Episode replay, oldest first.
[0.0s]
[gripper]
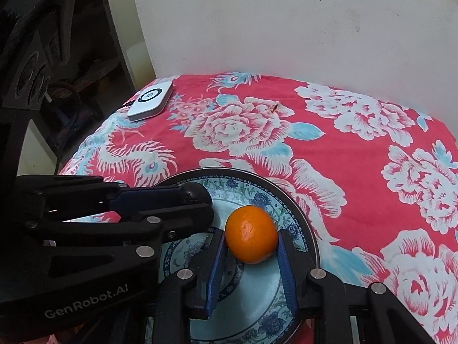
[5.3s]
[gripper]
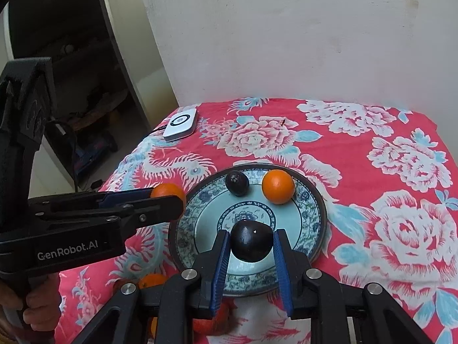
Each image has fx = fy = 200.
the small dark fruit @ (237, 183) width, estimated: 2.5 cm
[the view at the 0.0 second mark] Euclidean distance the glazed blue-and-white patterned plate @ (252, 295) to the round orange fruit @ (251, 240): 3.8 cm
